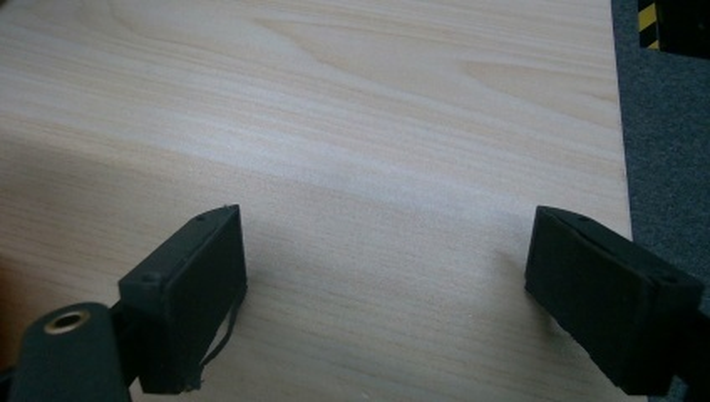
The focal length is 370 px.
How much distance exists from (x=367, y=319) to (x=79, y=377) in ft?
0.217

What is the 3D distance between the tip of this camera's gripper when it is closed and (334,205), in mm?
16

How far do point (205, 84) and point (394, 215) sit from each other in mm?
88

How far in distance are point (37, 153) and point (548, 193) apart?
17.1 cm

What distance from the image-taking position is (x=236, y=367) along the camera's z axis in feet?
0.306

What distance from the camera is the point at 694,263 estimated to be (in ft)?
2.538

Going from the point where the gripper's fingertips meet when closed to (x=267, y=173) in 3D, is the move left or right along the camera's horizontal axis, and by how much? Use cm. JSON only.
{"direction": "left", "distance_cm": 3.7}

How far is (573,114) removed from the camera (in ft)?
0.425

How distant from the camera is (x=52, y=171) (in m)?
0.120

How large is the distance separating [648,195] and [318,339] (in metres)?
1.023

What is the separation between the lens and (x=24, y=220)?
112 millimetres

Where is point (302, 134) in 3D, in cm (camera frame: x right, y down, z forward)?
(-1.8, -2.3, 12.7)

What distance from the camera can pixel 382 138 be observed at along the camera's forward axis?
0.126 m

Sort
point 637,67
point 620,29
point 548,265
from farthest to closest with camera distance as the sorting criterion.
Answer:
1. point 620,29
2. point 637,67
3. point 548,265

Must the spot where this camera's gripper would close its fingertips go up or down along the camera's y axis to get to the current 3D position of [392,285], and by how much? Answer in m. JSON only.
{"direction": "down", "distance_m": 0.017}

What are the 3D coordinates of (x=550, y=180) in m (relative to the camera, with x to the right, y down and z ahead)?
(0.064, -0.007, 0.118)

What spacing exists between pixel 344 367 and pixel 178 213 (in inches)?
2.68

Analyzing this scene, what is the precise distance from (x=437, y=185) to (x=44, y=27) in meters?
0.175

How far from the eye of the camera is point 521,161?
4.76 inches

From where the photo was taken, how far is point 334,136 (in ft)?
0.414

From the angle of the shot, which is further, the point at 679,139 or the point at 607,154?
the point at 679,139

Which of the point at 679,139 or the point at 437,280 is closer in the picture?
the point at 437,280

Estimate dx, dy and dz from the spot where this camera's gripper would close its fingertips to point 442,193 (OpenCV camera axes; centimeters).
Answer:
(1.9, -0.9, 0.3)

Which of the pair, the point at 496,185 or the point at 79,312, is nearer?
the point at 79,312

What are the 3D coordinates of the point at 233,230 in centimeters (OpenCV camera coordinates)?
(-2.7, 0.7, 8.3)

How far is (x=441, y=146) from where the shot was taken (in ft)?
0.407

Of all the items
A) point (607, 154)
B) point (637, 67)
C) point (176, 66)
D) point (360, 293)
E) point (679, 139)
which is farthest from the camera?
point (637, 67)
